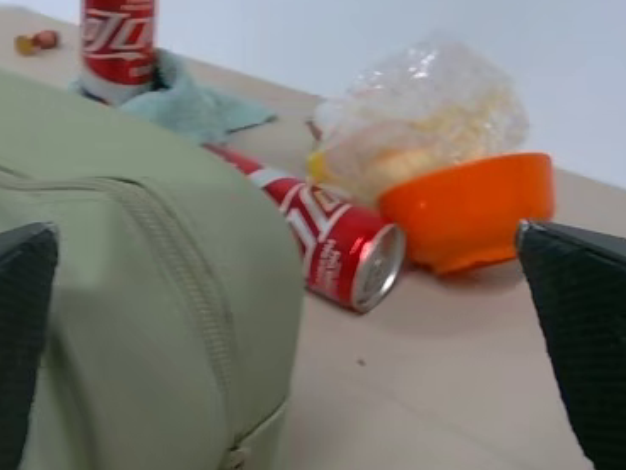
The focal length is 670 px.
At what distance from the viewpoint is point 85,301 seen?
112 millimetres

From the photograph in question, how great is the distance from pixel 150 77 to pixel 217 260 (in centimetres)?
39.3

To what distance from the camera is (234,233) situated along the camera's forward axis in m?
0.156

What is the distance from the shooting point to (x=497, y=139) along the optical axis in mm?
425

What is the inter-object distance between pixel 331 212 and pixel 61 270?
0.271m

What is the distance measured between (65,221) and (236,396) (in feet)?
0.225

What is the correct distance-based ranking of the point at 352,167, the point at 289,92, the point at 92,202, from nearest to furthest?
the point at 92,202 → the point at 352,167 → the point at 289,92

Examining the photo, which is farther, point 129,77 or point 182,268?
point 129,77

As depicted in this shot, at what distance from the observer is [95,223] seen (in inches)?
4.80

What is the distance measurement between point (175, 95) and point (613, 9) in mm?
368

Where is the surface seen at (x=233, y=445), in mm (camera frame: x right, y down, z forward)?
(-21, 53, 174)

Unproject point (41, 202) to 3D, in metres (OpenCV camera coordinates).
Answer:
(-0.053, -0.006, 0.126)

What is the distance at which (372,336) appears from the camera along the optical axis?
36.1 centimetres

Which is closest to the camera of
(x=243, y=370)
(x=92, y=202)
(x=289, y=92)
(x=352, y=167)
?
(x=92, y=202)

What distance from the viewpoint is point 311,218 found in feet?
1.240

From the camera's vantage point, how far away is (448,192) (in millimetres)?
386

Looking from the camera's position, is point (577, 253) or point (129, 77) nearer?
point (577, 253)

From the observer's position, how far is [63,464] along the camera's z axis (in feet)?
0.387

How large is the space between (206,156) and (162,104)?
334 mm

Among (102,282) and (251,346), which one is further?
(251,346)

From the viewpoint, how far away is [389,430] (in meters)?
0.307

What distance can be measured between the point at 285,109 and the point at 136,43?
0.750 ft

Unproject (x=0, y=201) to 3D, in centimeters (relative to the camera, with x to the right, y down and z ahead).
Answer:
(-6.0, -0.6, 12.3)
